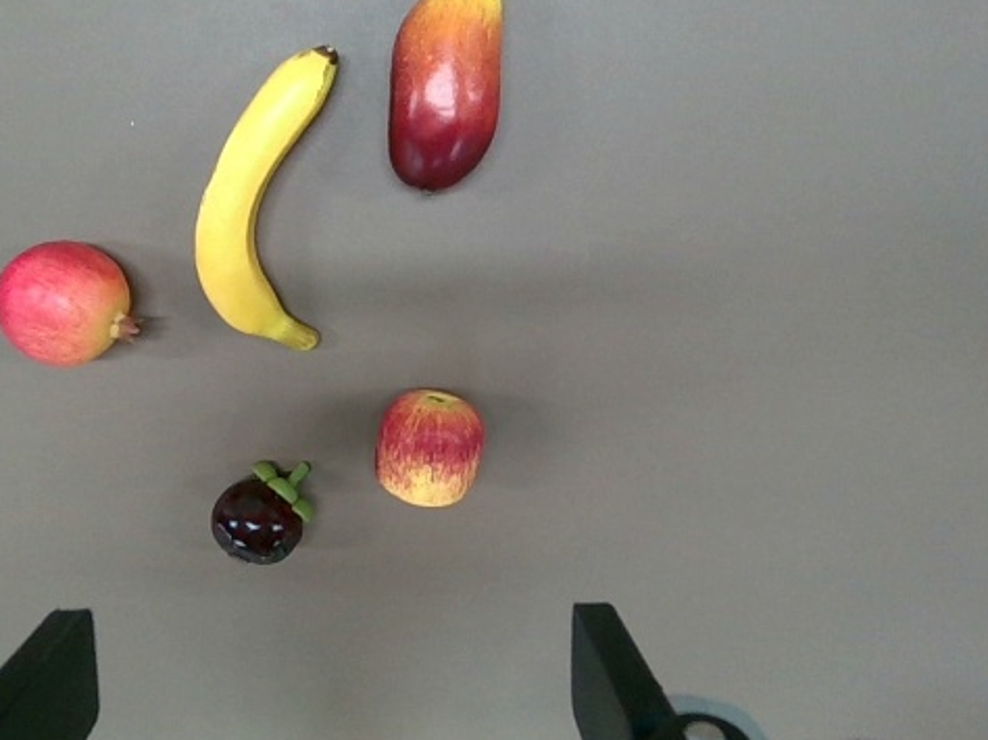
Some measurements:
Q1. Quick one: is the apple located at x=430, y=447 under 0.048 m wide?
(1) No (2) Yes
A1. (1) No

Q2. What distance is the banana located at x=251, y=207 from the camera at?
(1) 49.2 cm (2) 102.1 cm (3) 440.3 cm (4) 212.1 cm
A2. (1) 49.2 cm

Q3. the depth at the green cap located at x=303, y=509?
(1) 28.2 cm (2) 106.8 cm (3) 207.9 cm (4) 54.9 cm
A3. (4) 54.9 cm

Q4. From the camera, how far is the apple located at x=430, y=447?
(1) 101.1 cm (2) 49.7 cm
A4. (2) 49.7 cm

